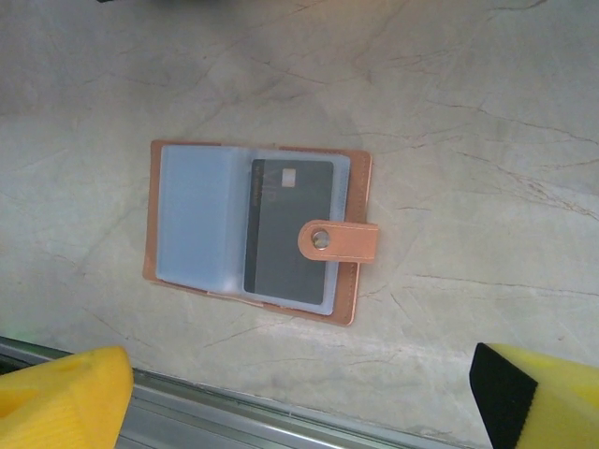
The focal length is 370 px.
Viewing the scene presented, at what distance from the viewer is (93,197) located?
0.981ft

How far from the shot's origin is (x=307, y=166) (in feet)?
0.722

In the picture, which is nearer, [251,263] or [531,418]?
[531,418]

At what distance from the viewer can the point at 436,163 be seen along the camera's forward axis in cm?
20.1

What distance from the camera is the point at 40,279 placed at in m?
0.328

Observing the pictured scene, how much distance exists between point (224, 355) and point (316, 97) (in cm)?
18.5

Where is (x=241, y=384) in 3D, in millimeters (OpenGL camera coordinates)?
(-37, -111, -254)

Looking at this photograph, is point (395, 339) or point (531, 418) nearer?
point (531, 418)

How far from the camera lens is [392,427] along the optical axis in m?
0.217

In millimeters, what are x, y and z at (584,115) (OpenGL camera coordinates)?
(139, 53, -175)

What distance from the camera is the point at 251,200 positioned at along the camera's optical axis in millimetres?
234

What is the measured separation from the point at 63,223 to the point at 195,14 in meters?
0.203

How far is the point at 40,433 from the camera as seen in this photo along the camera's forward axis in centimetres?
6.3

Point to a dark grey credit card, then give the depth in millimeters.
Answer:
[288, 229], 225 millimeters

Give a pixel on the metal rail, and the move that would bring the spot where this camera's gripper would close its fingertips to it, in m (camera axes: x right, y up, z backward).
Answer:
[234, 412], offset (-0.044, -0.096, -0.164)

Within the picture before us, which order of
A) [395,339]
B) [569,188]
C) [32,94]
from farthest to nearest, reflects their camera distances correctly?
[32,94]
[395,339]
[569,188]

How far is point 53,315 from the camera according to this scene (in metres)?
0.324

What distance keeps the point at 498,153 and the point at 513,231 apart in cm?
4.1

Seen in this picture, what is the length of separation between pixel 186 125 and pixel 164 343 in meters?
0.164
